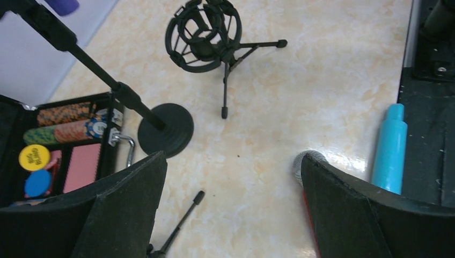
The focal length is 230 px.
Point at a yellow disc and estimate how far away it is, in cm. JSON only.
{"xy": [35, 154], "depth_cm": 44.0}
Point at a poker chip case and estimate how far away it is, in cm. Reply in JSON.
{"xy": [57, 123], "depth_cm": 46.8}
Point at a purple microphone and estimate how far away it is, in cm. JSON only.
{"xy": [62, 11], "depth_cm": 23.5}
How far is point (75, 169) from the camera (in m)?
0.42
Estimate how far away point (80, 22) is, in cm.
60.5
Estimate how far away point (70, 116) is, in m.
0.46
